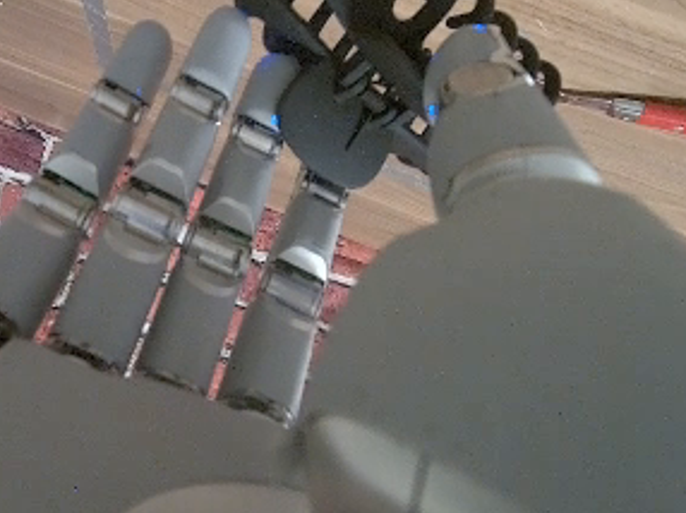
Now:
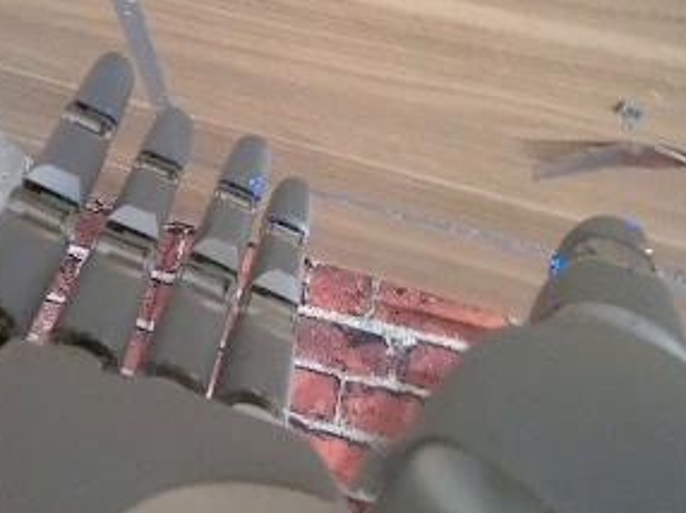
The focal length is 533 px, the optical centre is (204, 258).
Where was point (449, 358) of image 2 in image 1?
[345, 293]
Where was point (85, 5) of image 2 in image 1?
out of view
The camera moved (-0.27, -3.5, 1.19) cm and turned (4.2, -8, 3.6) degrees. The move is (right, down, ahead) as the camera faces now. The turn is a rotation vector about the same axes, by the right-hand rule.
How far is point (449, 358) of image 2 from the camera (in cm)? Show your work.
In image 1: (345, 293)
Lens distortion: small, but non-square pixels can throw off triangulation
Depth by eye ≈ 72.1 cm
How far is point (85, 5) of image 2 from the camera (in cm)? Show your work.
In image 1: out of view, so can't triangulate
Depth by eye ≈ 31.8 cm
